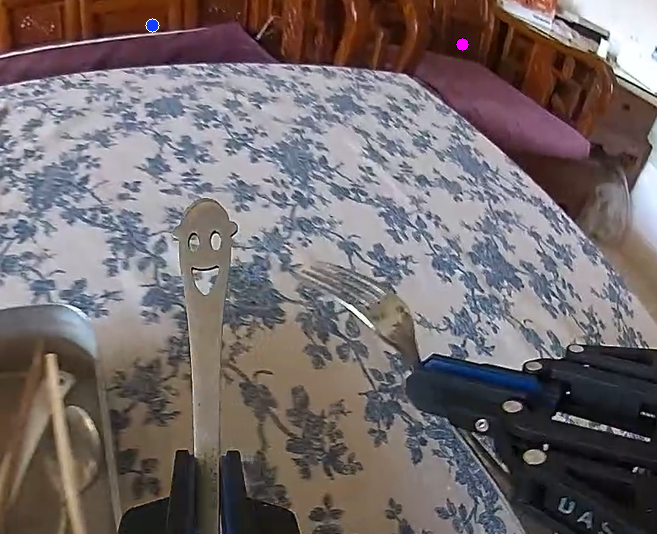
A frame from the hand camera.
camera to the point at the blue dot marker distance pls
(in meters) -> Around 1.110 meters.
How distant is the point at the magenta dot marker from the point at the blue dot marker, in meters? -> Around 0.983 meters.
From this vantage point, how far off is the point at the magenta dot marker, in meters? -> Around 1.492 meters.
